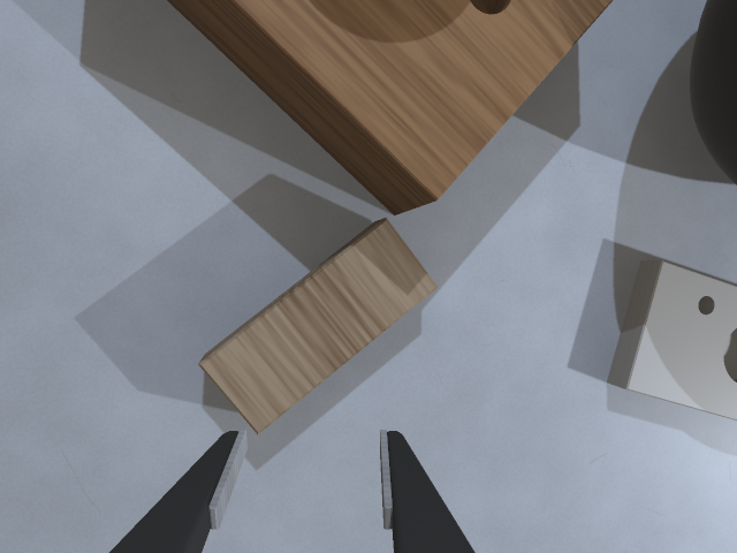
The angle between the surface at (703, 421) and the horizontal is 0 degrees.
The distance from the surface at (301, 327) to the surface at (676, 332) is 14 cm.
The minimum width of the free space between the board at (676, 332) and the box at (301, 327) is 8 cm.
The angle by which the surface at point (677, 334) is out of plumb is 90 degrees.
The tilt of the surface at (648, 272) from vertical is 0 degrees.
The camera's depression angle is 79 degrees.
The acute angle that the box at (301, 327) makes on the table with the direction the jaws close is 38 degrees.
